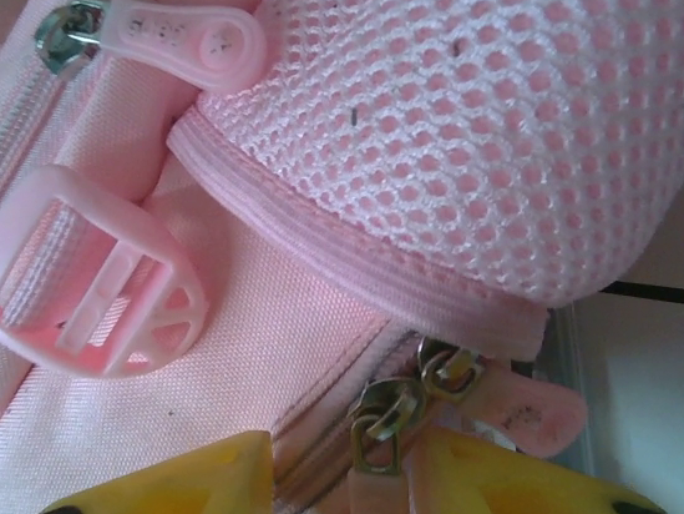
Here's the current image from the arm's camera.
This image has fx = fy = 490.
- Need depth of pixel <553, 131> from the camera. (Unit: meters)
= 0.061
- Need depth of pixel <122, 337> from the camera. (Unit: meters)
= 0.086
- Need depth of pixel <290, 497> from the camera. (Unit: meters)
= 0.087
